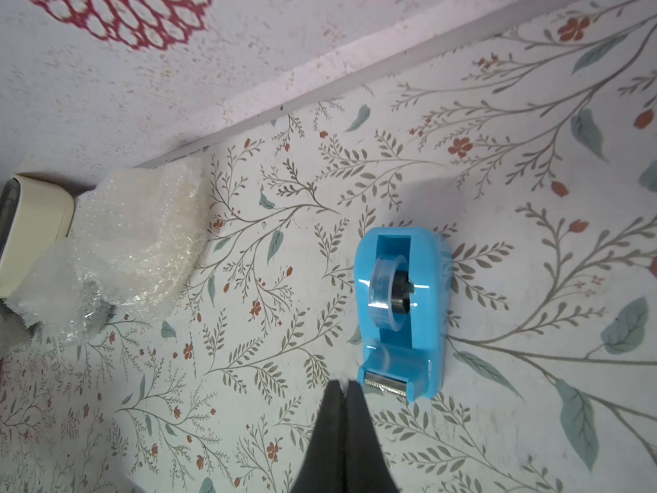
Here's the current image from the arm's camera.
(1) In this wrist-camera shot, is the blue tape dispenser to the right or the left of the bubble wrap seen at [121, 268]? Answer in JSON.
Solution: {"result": "right"}
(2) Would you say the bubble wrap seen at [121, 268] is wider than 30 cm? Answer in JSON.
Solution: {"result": false}
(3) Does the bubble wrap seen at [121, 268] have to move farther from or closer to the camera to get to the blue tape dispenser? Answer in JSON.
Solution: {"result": "closer"}
